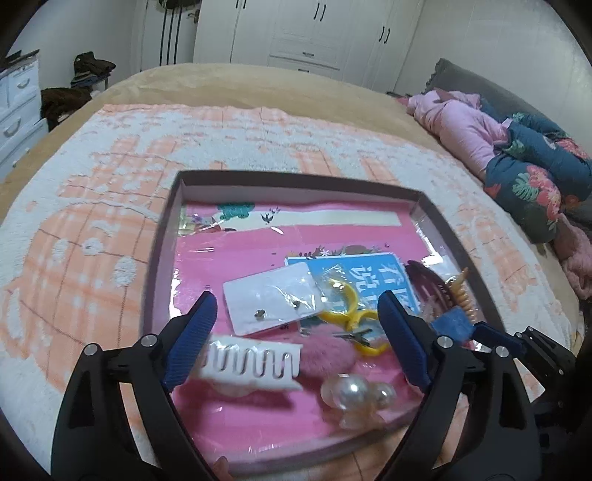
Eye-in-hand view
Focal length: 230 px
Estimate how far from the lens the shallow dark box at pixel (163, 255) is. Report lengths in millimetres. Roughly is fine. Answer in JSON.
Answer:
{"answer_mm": 145}
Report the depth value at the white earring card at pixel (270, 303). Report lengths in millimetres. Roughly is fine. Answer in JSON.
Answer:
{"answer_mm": 149}
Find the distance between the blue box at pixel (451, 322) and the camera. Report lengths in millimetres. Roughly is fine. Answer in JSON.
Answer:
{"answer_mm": 132}
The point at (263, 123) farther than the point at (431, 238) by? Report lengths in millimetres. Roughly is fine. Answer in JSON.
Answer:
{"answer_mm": 116}
